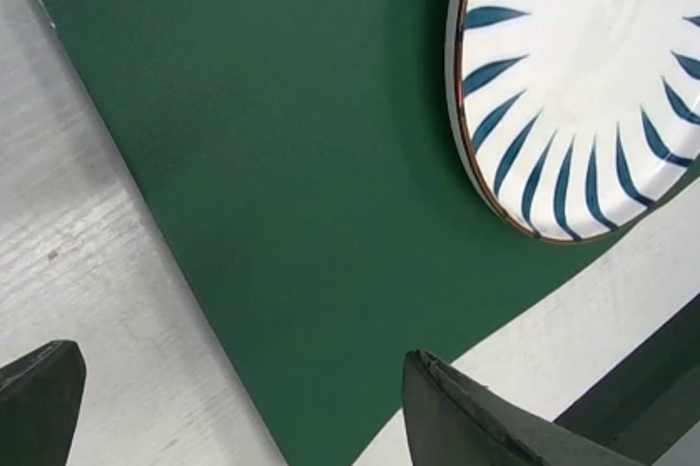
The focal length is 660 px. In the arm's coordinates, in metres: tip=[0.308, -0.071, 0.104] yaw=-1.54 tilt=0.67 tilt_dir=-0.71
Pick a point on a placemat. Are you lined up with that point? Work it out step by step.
Placemat: pixel (249, 25)
Spot straight below the gripper: (124, 244)
Gap right in the picture ≈ 0.046 m
Gap up in the picture ≈ 0.069 m
Picture right, in the arm's axes = (cos(yaw), sin(yaw)) = (cos(-1.54), sin(-1.54)) = (0.031, -1.000)
Picture up, in the arm's axes = (-sin(yaw), cos(yaw)) = (1.000, 0.031)
Move = gap right × picture right + gap up × picture up = 0.046 × (0.031, -1.000) + 0.069 × (1.000, 0.031) = (0.070, -0.044) m
Goal = tip + move = (0.308, -0.071) + (0.070, -0.044) = (0.378, -0.115) m
Length of the move = √(0.070² + (-0.044)²) = 0.083 m
Lined up (within 0.02 m)? 0.083 ≥ 0.02, so no
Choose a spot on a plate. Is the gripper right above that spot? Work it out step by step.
Plate: pixel (608, 9)
Spot straight below the gripper: (124, 244)
Gap right in the picture ≈ 0.217 m
Gap up in the picture ≈ 0.074 m
Picture right, in the arm's axes = (cos(yaw), sin(yaw)) = (cos(-1.54), sin(-1.54)) = (0.031, -1.000)
Picture up, in the arm's axes = (-sin(yaw), cos(yaw)) = (1.000, 0.031)
Move = gap right × picture right + gap up × picture up = 0.217 × (0.031, -1.000) + 0.074 × (1.000, 0.031) = (0.081, -0.215) m
Goal = tip + move = (0.308, -0.071) + (0.081, -0.215) = (0.389, -0.286) m
Length of the move = √(0.081² + (-0.215)²) = 0.230 m
Lined up (within 0.02 m)? 0.230 ≥ 0.02, so no
